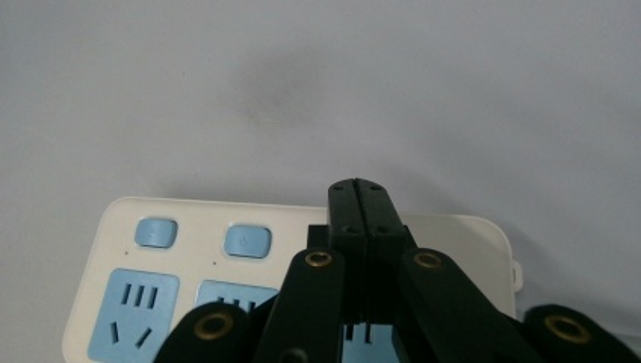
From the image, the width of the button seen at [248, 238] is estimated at 0.01 m.
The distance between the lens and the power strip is 0.13 m.
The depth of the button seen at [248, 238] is 0.13 m.
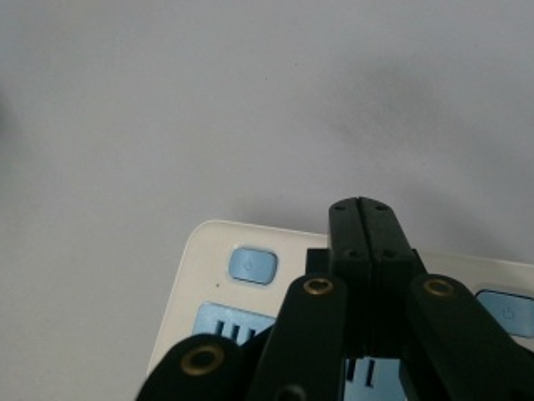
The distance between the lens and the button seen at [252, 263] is 0.13 m.
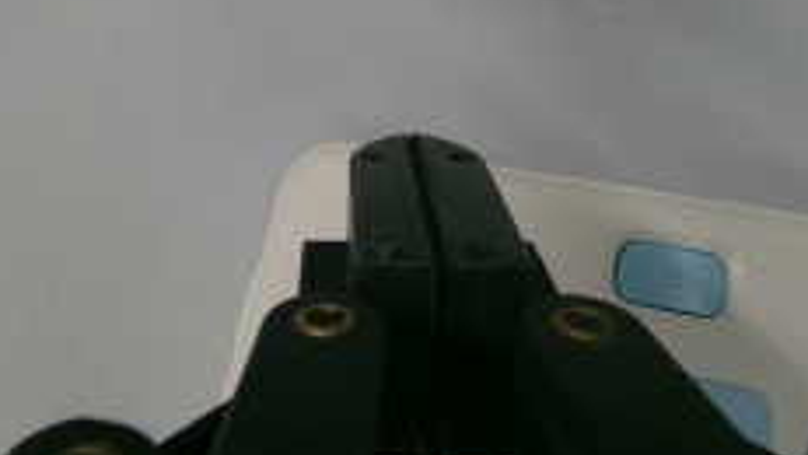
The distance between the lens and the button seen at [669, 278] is 0.13 m.
